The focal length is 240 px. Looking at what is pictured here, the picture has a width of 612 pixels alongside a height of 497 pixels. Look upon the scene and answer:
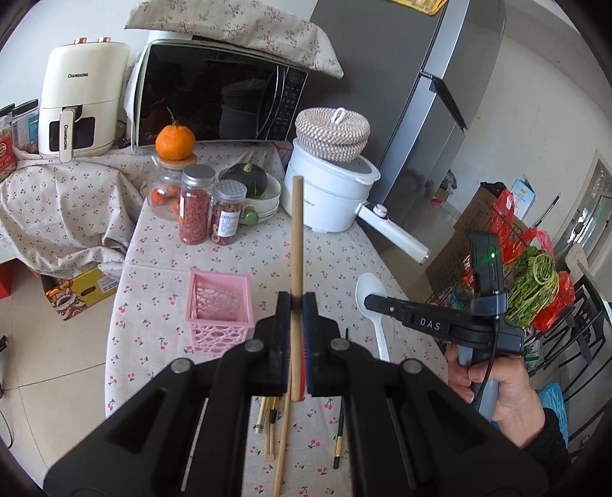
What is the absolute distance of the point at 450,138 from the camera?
0.824 m

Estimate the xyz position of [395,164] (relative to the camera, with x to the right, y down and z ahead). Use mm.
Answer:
(299, -226, 638)

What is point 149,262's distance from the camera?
36.2cm

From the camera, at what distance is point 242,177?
48.8 centimetres

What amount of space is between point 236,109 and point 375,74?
1.480ft

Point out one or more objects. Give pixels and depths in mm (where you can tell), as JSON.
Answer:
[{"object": "pink basket", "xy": [222, 306], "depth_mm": 321}, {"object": "long wooden chopstick", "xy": [297, 237]}, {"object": "squash", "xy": [253, 187], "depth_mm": 496}, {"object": "white spoon", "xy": [366, 284], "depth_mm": 259}, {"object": "microwave", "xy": [214, 99], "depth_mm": 472}, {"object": "wire rack", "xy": [505, 228]}]

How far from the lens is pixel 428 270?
3.939 ft

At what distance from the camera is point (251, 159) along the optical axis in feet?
2.346

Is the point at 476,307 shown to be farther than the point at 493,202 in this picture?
No

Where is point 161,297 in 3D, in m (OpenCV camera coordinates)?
(-0.214, 0.091, 0.323)

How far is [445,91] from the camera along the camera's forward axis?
513 mm

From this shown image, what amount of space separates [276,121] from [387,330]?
614 millimetres

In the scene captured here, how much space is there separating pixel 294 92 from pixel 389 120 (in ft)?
0.967

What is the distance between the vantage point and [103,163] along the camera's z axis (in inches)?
15.45

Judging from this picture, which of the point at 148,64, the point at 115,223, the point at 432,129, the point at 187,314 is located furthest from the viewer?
the point at 432,129

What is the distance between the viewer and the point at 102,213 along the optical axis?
0.442m

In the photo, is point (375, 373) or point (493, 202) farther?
point (493, 202)

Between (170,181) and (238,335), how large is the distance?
1.098 ft
